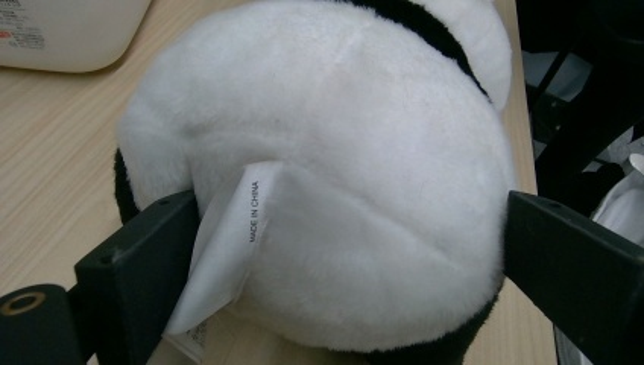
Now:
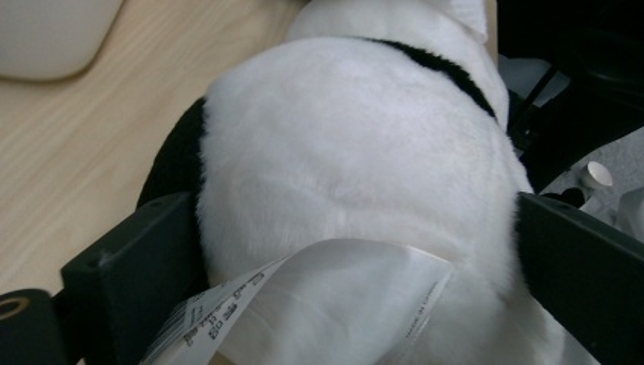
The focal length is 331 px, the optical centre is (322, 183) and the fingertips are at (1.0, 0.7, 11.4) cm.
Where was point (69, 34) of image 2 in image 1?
[105, 24]
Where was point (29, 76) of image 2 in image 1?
[70, 69]
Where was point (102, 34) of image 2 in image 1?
[135, 28]
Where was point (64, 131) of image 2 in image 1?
[101, 116]
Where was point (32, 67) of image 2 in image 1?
[73, 57]
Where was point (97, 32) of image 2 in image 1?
[131, 26]
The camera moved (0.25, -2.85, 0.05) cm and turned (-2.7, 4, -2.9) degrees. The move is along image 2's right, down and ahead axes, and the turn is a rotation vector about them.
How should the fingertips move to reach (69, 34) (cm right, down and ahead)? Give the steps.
Match in image 1: (105, 24)
Lens distortion: small
With the camera's turn undone = (105, 24) rotated by (2.7, -4, 2.9) degrees = (74, -17)
Disparity in y = -17 − 34 = -51 px
Pixels from centre = -17 − 183 = -200 px
Depth = (focal length × move down − pixels from centre × move ahead) / disparity = (331 × (-2.85) − (-200) × 0.05) / (-51) = (-943.35 − (-10)) / (-51) = -933.35 / (-51) = 18.3 cm
Right of the camera ≈ -14.2 cm
Down from the camera ≈ -8.3 cm
From the fingertips = (right, down, depth) − fingertips = (-14.2, -8.3, 18.3) − (1.0, 0.7, 11.4) = (-15.2, -9.0, 6.9) cm
Between the fingers? no
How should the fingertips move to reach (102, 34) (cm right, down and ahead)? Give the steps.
Match in image 1: (135, 28)
Lens distortion: small
With the camera's turn undone = (135, 28) rotated by (2.7, -4, 2.9) degrees = (107, -9)
Disparity in y = -9 − 34 = -43 px
Pixels from centre = -9 − 183 = -192 px
Depth = (focal length × move down − pixels from centre × move ahead) / disparity = (331 × (-2.85) − (-192) × 0.05) / (-43) = (-943.35 − (-9.6)) / (-43) = -933.75 / (-43) = 21.7 cm
Right of the camera ≈ -14.6 cm
Down from the camera ≈ -9.9 cm
From the fingertips = (right, down, depth) − fingertips = (-14.6, -9.9, 21.7) − (1.0, 0.7, 11.4) = (-15.6, -10.6, 10.3) cm
Between the fingers? no
